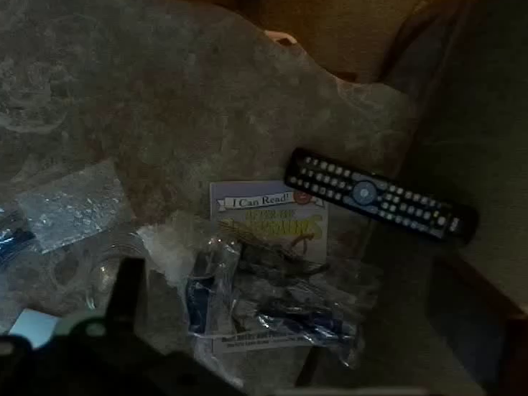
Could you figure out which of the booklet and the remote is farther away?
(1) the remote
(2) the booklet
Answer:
(2) the booklet
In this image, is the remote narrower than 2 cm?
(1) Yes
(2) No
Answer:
(2) No
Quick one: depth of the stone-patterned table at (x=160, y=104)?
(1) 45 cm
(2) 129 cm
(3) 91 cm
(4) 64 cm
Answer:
(4) 64 cm
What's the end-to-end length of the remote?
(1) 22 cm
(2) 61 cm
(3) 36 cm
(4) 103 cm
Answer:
(1) 22 cm
